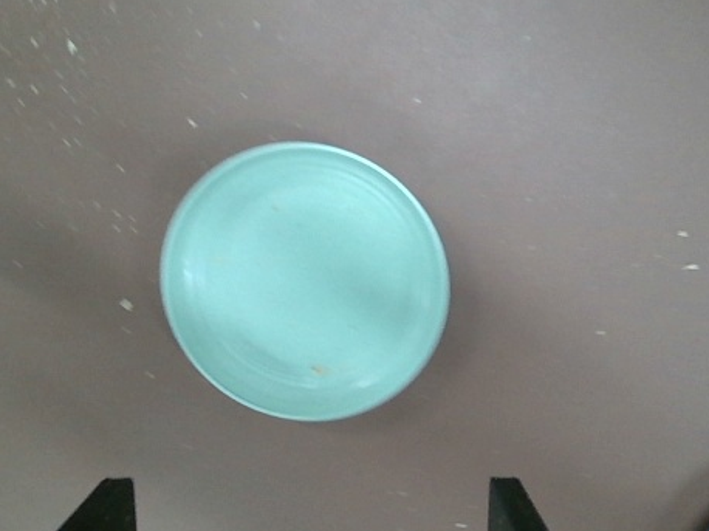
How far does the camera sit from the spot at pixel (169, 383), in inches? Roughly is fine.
19in
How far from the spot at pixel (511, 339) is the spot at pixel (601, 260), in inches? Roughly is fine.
3in
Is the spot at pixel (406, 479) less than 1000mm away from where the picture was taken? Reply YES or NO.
YES
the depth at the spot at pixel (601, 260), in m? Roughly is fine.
0.42m
